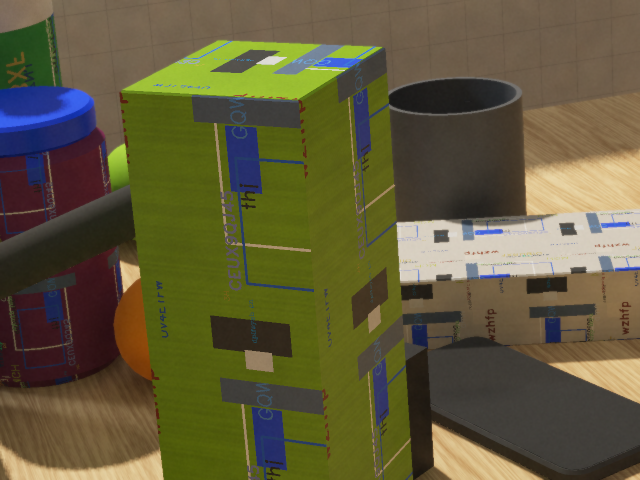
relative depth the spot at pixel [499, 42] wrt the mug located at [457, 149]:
52.5 centimetres.
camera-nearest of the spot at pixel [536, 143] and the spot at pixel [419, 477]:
The spot at pixel [419, 477].
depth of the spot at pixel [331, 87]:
64.2 centimetres.
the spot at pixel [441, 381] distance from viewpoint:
87.0 centimetres.
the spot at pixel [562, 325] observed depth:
91.9 centimetres.
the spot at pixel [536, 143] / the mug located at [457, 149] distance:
25.3 centimetres.
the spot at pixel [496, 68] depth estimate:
153.1 centimetres.
